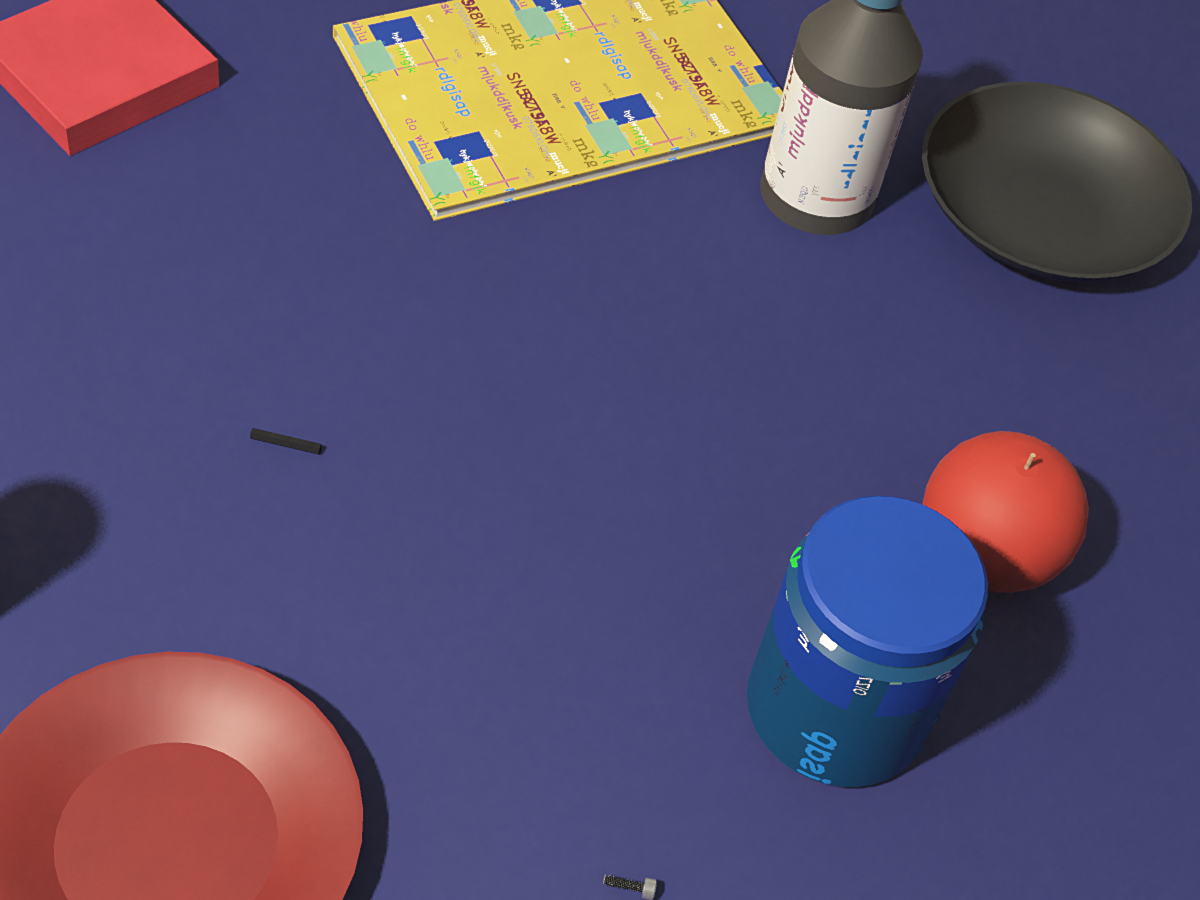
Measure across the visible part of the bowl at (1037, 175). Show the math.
Actual span ≈ 16.1 cm
Opposite edges: (924, 138), (1188, 226)
Span in pixels = √((1188 - 924)² + (226 - 138)²) = 278 px
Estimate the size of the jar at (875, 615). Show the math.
Actual span ≈ 14.1 cm
Opposite edges: (797, 772), (929, 508)
Span in pixels = √((929 - 797)² + (772 - 508)²) = 295 px
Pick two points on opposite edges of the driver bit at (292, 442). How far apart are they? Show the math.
Actual span ≈ 3.6 cm
Opposite edges: (251, 433), (320, 449)
Span in pixels = √((320 - 251)² + (449 - 433)²) = 71 px
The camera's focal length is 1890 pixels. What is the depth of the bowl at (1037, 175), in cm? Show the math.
Distance from the camera = focal length · actual span / span in pixels = 1890 · 16.1 / 278 = 109.5 cm
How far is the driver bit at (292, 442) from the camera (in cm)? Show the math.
Distance from the camera = focal length · actual span / span in pixels = 1890 · 3.6 / 71 = 95.8 cm
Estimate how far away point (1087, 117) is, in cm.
115.8
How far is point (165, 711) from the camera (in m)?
0.86
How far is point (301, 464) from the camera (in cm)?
96.1
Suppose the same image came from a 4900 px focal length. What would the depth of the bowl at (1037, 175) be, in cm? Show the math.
Distance from the camera = focal length · actual span / span in pixels = 4900 · 16.1 / 278 = 283.8 cm
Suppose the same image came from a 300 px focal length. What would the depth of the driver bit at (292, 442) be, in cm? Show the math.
Distance from the camera = focal length · actual span / span in pixels = 300 · 3.6 / 71 = 15.2 cm
